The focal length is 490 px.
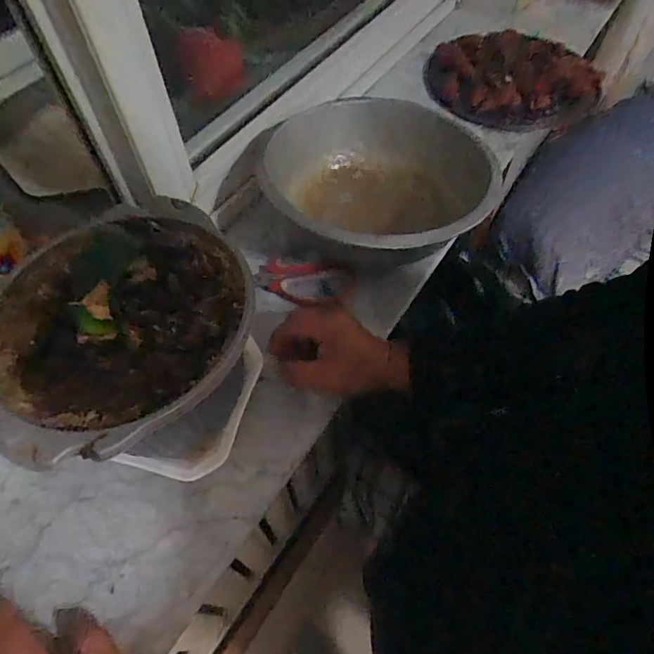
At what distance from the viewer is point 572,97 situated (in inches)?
30.79

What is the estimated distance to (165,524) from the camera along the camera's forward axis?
0.433 metres

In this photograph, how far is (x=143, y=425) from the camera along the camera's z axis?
0.308m

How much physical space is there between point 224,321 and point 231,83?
1.875 ft

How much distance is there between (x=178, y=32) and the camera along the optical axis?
2.201 ft

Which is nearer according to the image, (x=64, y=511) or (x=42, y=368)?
(x=42, y=368)

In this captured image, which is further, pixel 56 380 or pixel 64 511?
pixel 64 511

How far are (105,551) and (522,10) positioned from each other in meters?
1.170

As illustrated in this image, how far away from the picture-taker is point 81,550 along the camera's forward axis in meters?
0.423

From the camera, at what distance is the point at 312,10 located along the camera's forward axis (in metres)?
0.897

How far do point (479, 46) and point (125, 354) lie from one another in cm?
82.0

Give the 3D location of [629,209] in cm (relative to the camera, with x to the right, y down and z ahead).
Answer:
(61.5, -23.9, 98.8)

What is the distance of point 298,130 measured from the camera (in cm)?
62.8

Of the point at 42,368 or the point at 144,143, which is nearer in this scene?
the point at 42,368

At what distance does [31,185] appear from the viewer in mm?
690

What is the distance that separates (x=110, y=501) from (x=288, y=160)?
45.6 centimetres

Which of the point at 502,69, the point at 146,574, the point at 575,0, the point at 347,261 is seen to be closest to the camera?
the point at 146,574

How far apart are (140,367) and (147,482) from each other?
155 mm

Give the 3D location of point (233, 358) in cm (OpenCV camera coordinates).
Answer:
(-6.5, 2.2, 33.7)

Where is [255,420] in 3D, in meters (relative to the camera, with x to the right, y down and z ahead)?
(-0.069, 0.090, 0.472)

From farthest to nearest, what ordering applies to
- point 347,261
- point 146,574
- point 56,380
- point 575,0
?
point 575,0 → point 347,261 → point 146,574 → point 56,380

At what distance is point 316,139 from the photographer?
0.641 metres

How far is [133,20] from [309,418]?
15.24 inches
